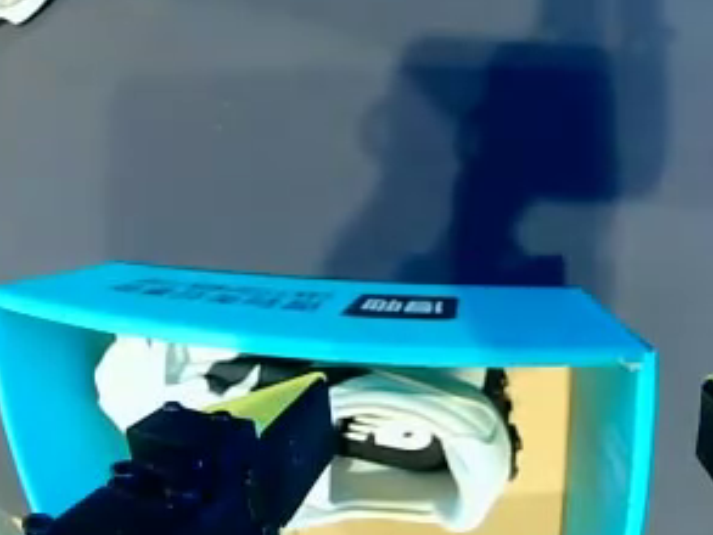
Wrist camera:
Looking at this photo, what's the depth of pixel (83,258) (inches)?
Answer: 15.9in
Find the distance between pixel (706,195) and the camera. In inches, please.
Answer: 11.3in
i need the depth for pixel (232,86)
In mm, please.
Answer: 353mm
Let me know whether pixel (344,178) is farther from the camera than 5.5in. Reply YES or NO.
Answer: YES
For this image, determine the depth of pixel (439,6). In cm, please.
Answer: 31.2cm
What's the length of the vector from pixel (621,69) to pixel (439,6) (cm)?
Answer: 13.3cm
